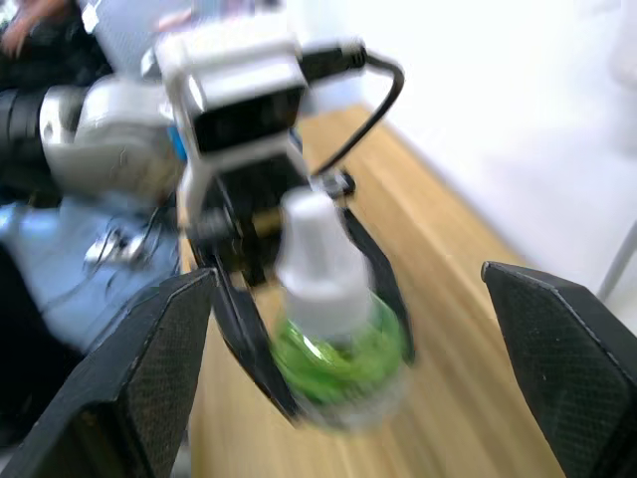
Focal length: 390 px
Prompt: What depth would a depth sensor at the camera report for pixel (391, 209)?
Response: about 407 millimetres

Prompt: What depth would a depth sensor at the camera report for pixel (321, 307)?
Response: about 107 millimetres

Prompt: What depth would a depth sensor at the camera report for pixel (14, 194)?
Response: about 258 millimetres

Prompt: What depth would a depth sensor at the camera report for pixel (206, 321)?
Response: about 97 millimetres

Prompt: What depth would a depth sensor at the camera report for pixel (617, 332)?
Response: about 67 millimetres

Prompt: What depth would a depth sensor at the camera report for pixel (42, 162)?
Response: about 229 millimetres

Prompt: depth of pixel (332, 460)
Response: about 247 millimetres

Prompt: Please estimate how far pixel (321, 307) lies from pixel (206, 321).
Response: about 31 millimetres

